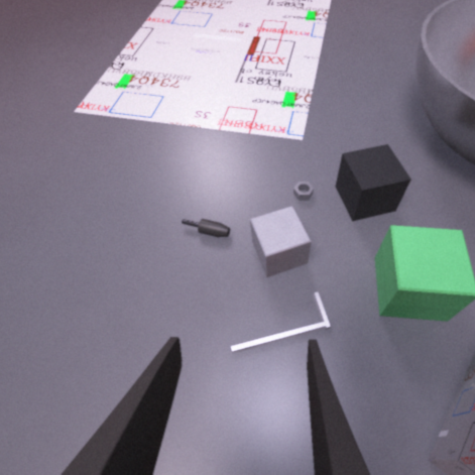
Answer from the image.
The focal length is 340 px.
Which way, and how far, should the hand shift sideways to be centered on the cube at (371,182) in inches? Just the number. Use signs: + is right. 2.8
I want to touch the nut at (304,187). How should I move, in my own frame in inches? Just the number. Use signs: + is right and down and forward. (1.2, -0.5, 6.4)
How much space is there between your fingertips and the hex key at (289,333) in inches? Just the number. 3.4
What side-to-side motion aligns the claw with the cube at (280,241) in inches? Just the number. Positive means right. 0.5
